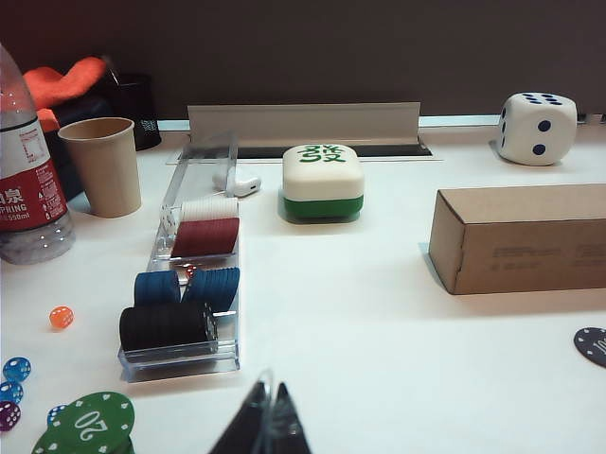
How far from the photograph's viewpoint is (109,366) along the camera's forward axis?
0.295 meters

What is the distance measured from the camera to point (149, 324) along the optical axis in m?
0.273

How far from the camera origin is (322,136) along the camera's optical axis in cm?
69.5

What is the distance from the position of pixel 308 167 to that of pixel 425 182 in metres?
0.184

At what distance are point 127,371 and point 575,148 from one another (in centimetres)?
66.3

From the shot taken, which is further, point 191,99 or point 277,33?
point 191,99

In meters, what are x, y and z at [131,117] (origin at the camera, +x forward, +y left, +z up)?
(0.629, 0.262, 0.161)

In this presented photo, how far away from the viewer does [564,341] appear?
309mm

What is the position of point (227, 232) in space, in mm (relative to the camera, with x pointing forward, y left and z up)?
(380, 74, -4)

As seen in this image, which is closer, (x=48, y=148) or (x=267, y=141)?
(x=48, y=148)

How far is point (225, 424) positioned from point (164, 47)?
23.16 inches

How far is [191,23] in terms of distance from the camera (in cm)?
64.2

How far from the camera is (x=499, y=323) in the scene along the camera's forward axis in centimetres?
32.7

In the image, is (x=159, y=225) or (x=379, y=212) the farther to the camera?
(x=379, y=212)

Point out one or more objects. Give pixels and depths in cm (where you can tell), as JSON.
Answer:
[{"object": "half-cropped bottle", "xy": [26, 181], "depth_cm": 36.6}, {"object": "clear tray", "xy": [227, 357]}]

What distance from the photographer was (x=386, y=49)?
66.8 cm

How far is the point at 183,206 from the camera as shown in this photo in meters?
0.412

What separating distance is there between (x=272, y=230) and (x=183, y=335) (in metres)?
0.192
